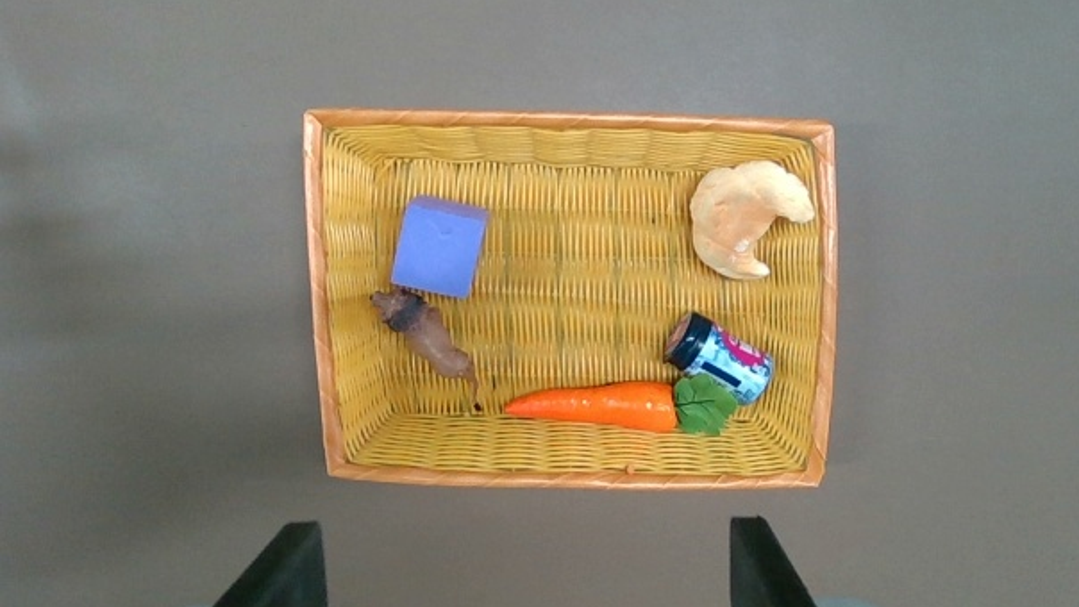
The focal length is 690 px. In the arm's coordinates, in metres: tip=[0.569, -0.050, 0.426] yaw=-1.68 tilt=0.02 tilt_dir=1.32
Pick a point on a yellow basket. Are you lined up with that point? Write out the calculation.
Yellow basket: at (567, 127)
Spot straight below the gripper: (567, 292)
Gap right in the image ~ 0.003 m
Gap up in the image ~ 0.130 m
Image right, in the arm's axes = (cos(yaw), sin(yaw)) = (cos(-1.68), sin(-1.68)) = (-0.109, -0.994)
Image up, in the arm's axes = (-sin(yaw), cos(yaw)) = (0.994, -0.109)
Move = gap right * image right + gap up * image up = 0.003 * (-0.109, -0.994) + 0.130 * (0.994, -0.109) = (0.129, -0.017) m
Goal = tip + move = (0.569, -0.050) + (0.129, -0.017) = (0.698, -0.067) m
Length of the move = sqrt(0.129**2 + (-0.017)**2) = 0.130 m
Lined up (within 0.02 m)? 0.130 >= 0.02, so no
